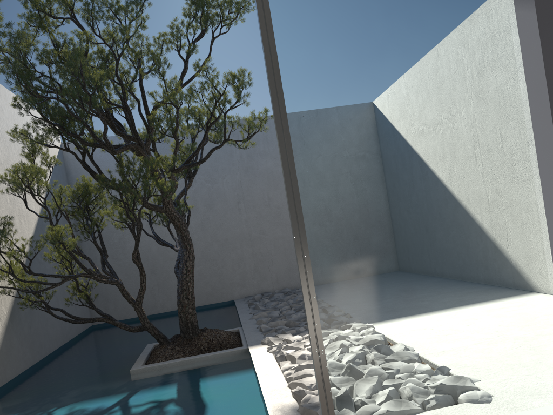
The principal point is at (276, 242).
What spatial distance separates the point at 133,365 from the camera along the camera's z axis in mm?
4345

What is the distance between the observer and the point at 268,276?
7.48m

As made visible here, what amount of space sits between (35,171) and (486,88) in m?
3.11

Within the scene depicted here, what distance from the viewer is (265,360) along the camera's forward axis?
11.7ft

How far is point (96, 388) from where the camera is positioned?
147 inches

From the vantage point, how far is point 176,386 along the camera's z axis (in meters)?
3.46

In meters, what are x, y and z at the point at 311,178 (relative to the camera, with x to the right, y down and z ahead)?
(0.12, -0.21, 1.60)

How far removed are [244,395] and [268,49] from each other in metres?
2.16

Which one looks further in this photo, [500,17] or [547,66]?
[500,17]

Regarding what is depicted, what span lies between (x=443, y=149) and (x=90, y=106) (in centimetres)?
251

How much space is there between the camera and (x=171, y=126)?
363cm

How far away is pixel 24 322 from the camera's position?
4.80 m

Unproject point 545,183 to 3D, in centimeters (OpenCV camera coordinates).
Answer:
(93, -20, 166)

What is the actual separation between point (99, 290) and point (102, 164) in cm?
190

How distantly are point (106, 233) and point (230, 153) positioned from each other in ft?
7.33

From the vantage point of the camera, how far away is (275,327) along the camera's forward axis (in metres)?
4.76

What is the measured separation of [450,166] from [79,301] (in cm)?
616

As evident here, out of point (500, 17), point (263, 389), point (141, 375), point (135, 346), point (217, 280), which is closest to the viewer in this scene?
point (500, 17)

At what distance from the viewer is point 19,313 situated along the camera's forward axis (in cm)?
472

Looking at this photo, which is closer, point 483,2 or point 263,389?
point 483,2

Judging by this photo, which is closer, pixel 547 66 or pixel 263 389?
pixel 547 66

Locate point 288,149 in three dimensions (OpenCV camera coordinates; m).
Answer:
(0.04, -0.31, 1.58)

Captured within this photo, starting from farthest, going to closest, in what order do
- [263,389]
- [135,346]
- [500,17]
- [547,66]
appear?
1. [135,346]
2. [263,389]
3. [500,17]
4. [547,66]
